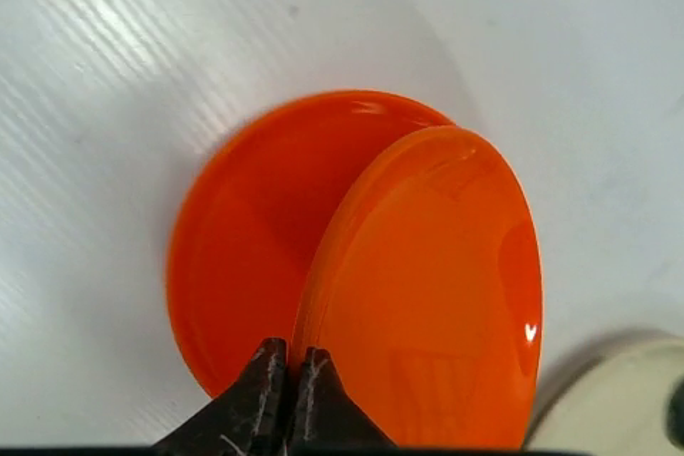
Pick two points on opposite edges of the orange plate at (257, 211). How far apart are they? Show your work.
Actual size: about 12.6 cm
Edge pixels: (178, 343), (368, 92)
Size in pixels = sqrt((368 - 178)^2 + (343 - 92)^2) = 315 px
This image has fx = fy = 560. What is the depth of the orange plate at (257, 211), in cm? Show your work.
Distance = focal length * actual size / size in pixels = 560 * 12.6 / 315 = 22.4 cm
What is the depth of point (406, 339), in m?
0.209
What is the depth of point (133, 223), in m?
0.215
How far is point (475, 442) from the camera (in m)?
0.234
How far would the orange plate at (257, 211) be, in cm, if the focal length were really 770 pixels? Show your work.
Distance = focal length * actual size / size in pixels = 770 * 12.6 / 315 = 30.8 cm
